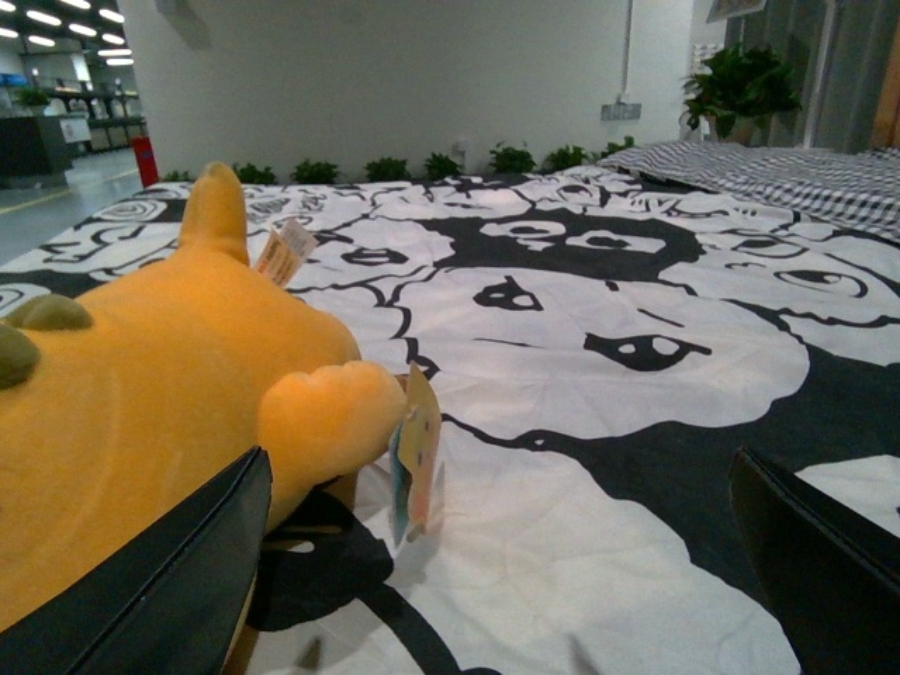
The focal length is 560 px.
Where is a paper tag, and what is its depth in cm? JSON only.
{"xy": [415, 447], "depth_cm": 24.5}
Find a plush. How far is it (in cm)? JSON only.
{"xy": [155, 407], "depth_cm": 15.7}
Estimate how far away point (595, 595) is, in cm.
21.2
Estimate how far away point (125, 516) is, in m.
0.138
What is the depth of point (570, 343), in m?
0.429
